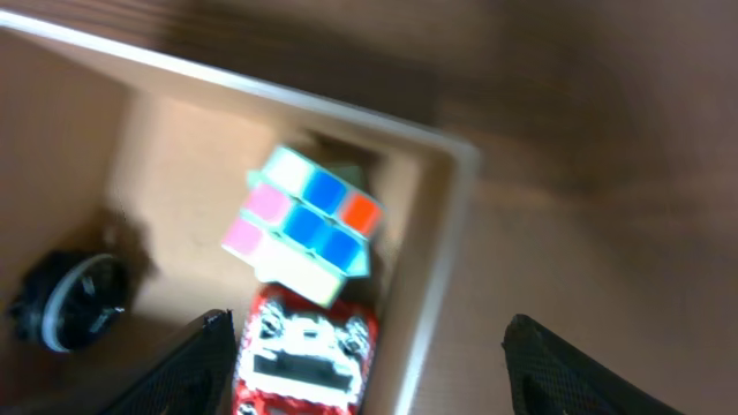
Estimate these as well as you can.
Width-wise, the multicoloured cube at 303,228 comes in at seven centimetres.
In camera coordinates, the multicoloured cube at 303,228 has a depth of seventeen centimetres.
